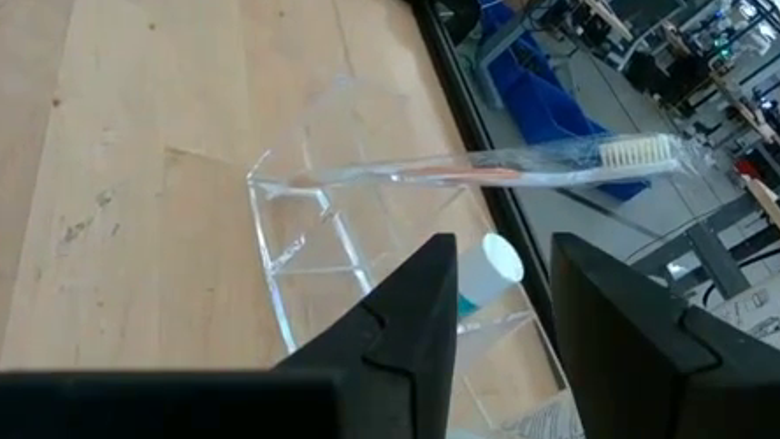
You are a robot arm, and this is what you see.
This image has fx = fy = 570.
- Taking the toothbrushing station at [313, 234] as the fixed target, in which direction, right or left, must the orange-handled brush at [487, 164] travel within the frame?
- left
- Is a 10 cm forward movement of the gripper going to overshoot the toothbrushing station at [313, 234] with the fingertips?
- no
- Against the toothbrushing station at [313, 234], is the orange-handled brush at [487, 164] down or up in the picture?
- up
